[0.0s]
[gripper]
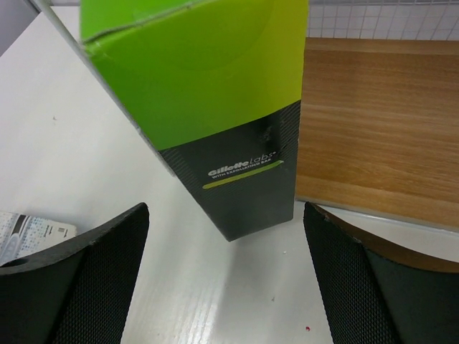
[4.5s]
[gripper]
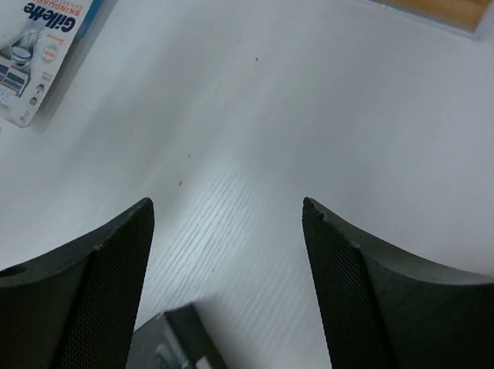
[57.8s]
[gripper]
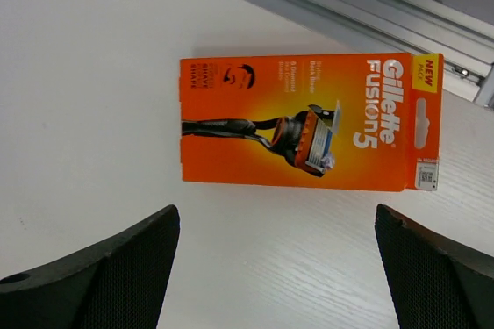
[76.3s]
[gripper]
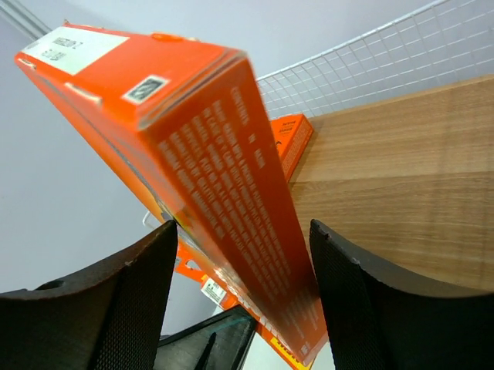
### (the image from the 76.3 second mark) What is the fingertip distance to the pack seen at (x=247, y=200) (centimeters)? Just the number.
6.5

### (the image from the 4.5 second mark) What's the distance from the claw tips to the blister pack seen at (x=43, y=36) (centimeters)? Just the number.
35.2

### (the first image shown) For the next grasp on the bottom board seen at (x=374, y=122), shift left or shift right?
right

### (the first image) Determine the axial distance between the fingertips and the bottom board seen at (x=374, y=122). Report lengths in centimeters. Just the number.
10.9

